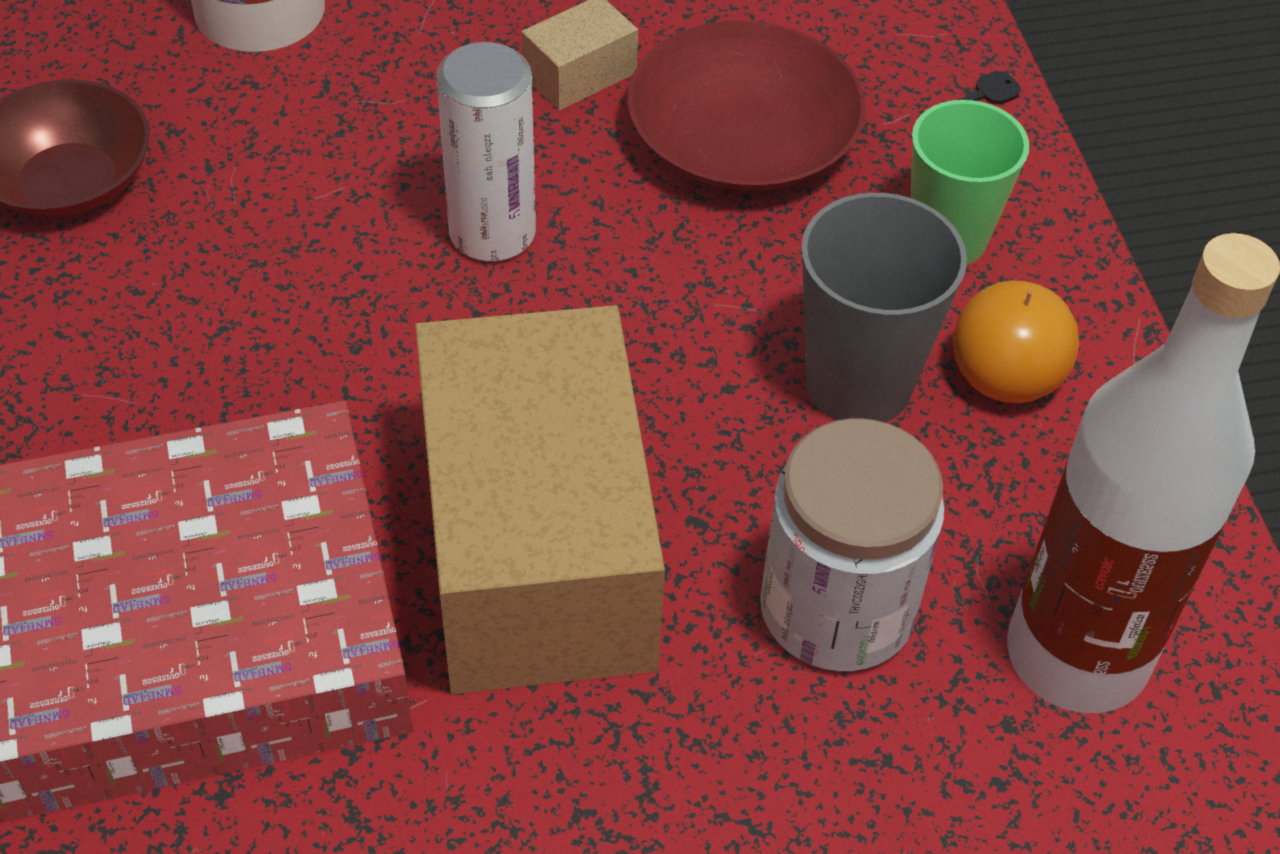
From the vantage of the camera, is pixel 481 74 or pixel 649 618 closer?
pixel 649 618

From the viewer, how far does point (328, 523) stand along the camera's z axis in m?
0.944

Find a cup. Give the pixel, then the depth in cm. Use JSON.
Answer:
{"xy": [971, 154], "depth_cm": 113.4}

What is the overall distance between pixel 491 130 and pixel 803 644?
1.102ft

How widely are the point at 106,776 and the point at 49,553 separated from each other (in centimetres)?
11.6

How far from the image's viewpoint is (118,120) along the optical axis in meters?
1.174

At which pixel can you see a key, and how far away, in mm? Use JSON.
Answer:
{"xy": [995, 88], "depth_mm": 1235}

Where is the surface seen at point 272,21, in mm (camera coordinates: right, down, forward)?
(-242, -267, 1227)

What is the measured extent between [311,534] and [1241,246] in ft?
1.533

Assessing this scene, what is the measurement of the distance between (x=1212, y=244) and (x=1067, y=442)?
328 mm

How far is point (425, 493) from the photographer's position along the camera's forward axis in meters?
1.029

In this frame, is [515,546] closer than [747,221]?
Yes

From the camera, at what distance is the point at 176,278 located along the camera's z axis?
1.119 m

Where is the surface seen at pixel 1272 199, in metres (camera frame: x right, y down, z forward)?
(0.829, -0.298, 2.444)

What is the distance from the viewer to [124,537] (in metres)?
0.935

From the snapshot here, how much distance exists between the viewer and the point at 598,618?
914 mm

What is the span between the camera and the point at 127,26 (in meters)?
1.255

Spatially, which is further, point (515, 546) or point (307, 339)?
point (307, 339)

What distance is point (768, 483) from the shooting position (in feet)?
3.409
